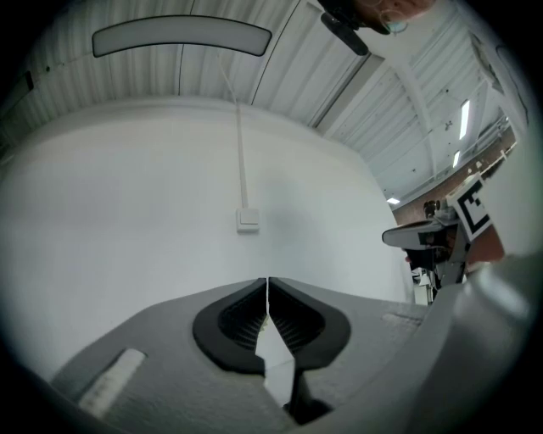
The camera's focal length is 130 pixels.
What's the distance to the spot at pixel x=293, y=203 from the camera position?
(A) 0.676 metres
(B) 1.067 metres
(A) 0.676 metres
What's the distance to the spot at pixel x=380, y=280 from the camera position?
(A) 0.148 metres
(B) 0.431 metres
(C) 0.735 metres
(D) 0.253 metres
(C) 0.735 metres
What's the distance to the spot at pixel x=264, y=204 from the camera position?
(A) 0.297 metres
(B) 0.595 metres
(B) 0.595 metres
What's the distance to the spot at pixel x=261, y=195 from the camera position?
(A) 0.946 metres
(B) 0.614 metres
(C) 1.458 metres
(B) 0.614 metres
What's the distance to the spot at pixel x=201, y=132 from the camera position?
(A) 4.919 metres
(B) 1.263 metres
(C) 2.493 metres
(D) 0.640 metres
(D) 0.640 metres
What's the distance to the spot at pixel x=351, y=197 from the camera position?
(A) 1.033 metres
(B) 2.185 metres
(A) 1.033 metres
